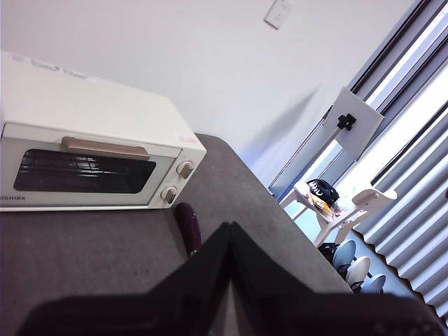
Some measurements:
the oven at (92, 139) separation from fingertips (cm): 42.6
